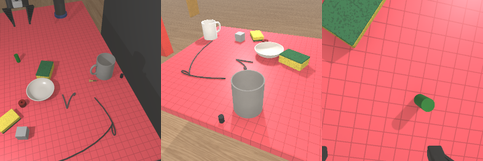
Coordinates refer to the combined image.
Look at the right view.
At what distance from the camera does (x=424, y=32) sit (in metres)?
0.326

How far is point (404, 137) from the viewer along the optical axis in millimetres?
331

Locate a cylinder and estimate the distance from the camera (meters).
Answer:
(424, 102), 0.282 meters

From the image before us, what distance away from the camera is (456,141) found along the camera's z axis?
34.7 centimetres

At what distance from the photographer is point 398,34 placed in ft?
1.044

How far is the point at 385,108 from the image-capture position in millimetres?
322

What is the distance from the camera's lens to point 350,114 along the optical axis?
313 millimetres

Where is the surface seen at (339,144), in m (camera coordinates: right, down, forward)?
(-0.107, 0.108, 0.312)

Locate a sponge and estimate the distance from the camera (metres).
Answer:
(352,4), 0.266 metres

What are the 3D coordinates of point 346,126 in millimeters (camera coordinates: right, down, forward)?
(-95, 78, 312)

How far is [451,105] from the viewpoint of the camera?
34.1 cm

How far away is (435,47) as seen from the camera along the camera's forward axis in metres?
0.330
